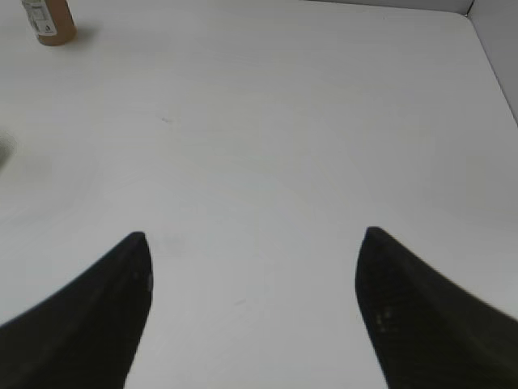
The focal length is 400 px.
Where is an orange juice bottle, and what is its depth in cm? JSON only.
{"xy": [46, 23], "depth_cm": 49.8}
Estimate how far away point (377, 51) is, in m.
0.542
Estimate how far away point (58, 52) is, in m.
0.516
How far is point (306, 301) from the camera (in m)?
0.328
